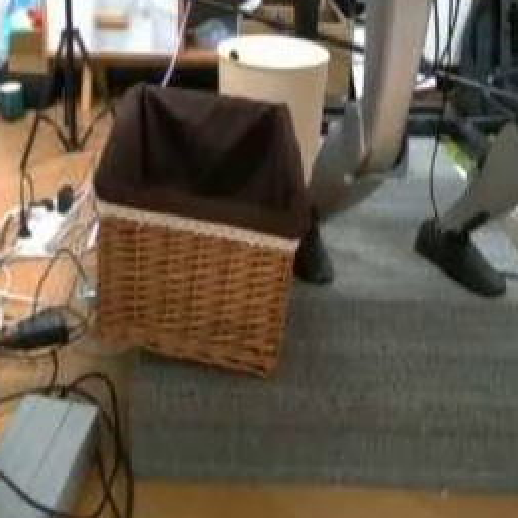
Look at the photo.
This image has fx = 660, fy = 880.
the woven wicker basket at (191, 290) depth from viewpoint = 39 inches.
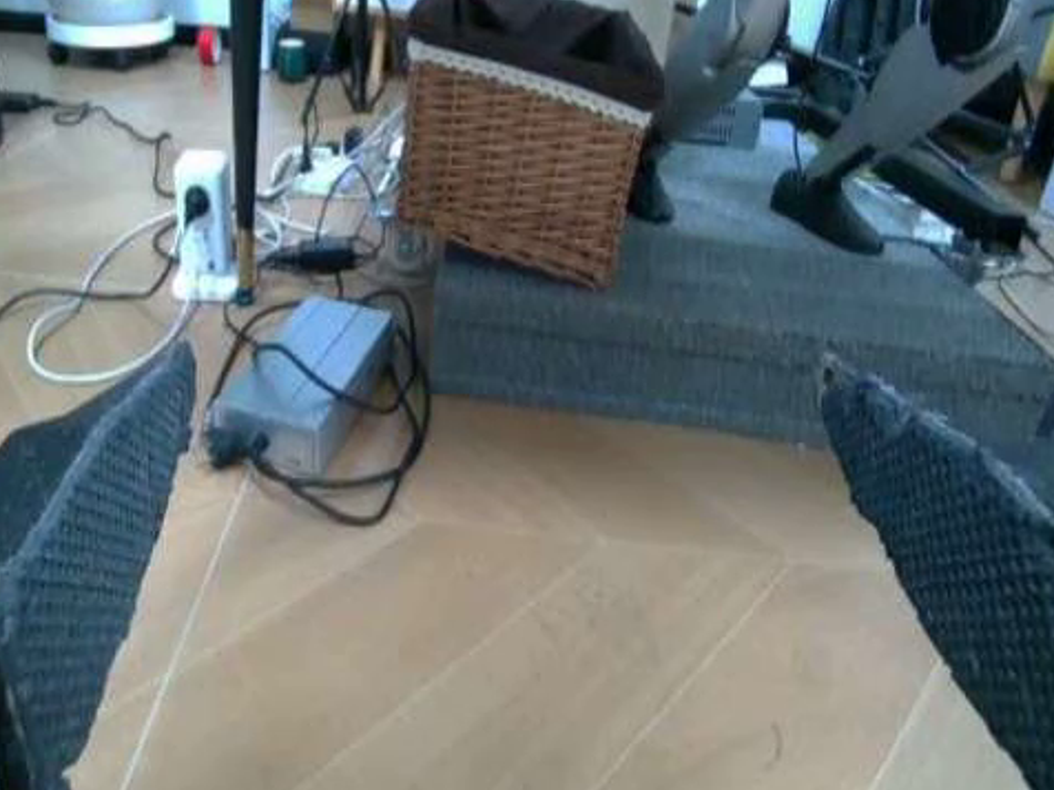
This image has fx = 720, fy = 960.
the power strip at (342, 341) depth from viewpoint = 36 inches.
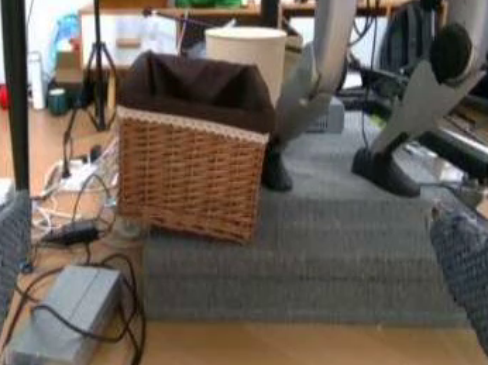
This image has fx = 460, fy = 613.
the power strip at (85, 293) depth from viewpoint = 37 inches.
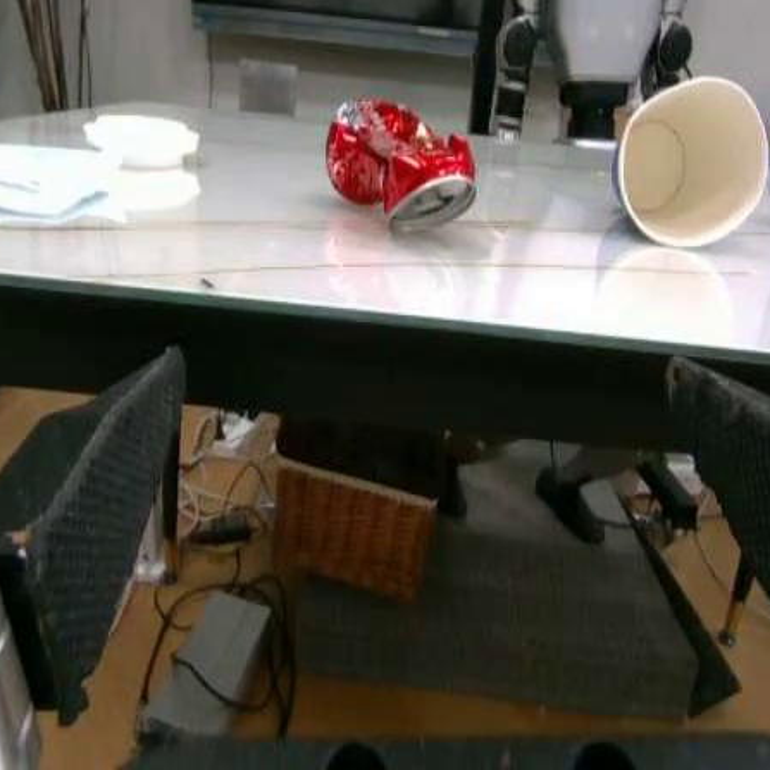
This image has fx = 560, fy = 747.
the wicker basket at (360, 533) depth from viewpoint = 41 inches.
